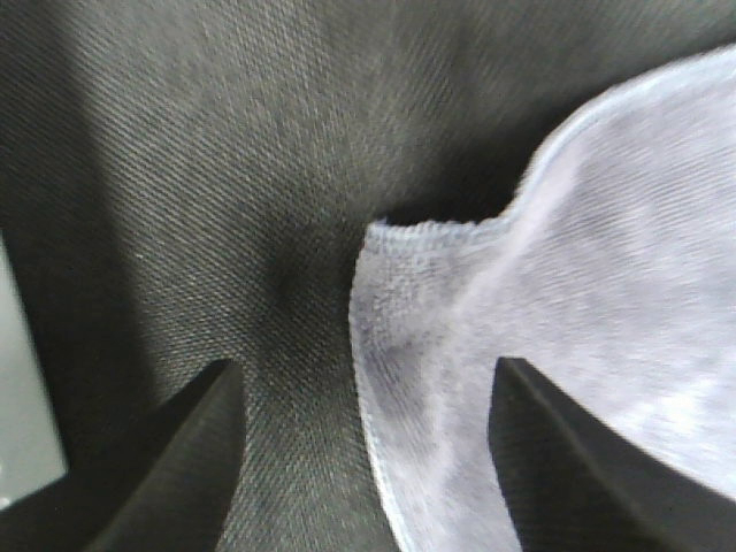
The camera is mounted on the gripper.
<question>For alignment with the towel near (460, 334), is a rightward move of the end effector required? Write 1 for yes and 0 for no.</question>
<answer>1</answer>
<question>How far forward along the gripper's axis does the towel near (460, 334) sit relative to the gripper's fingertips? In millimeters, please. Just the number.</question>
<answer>32</answer>
